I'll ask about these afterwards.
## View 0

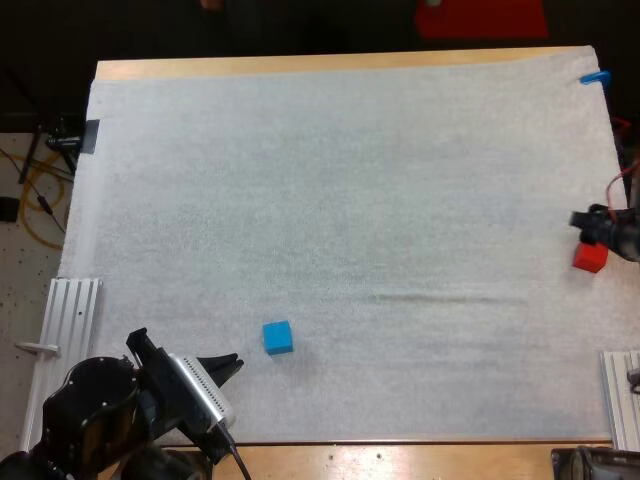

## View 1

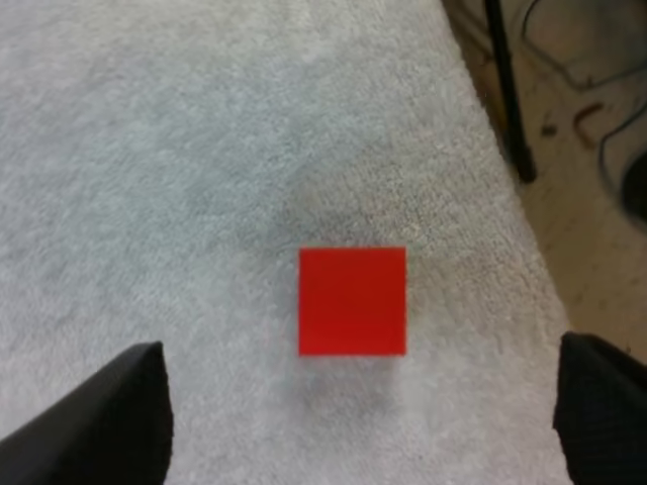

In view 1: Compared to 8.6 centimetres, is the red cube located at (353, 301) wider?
No
